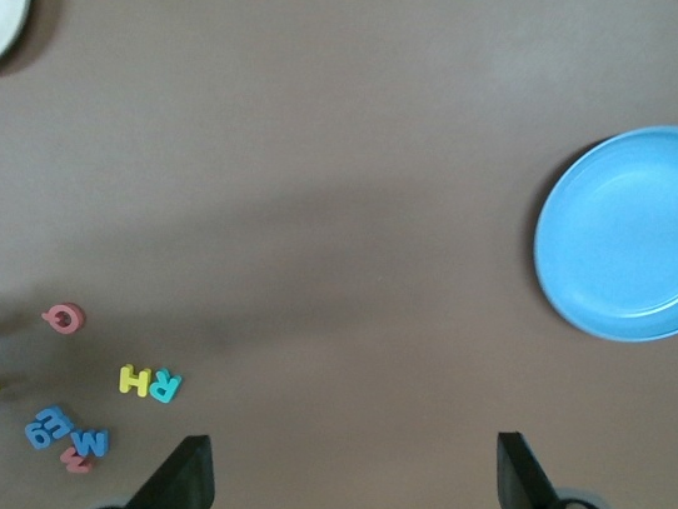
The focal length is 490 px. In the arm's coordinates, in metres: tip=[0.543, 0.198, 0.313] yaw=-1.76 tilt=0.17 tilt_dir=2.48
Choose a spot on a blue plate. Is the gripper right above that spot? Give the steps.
Blue plate: pixel (651, 230)
Going straight down, the gripper lands at: (399, 240)
Gap right in the picture ≈ 0.234 m
Gap up in the picture ≈ 0.011 m
Picture right, in the arm's axes = (cos(yaw), sin(yaw)) = (cos(-1.76), sin(-1.76)) = (-0.188, -0.982)
Picture up, in the arm's axes = (-sin(yaw), cos(yaw)) = (0.982, -0.188)
Move = gap right · picture right + gap up · picture up = 0.234 · (-0.188, -0.982) + 0.011 · (0.982, -0.188) = (-0.033, -0.232) m
Target = tip + move = (0.543, 0.198) + (-0.033, -0.232) = (0.510, -0.034) m
Length of the move = √((-0.033)² + (-0.232)²) = 0.234 m
Lined up (within 0.02 m)? 0.234 ≥ 0.02, so no
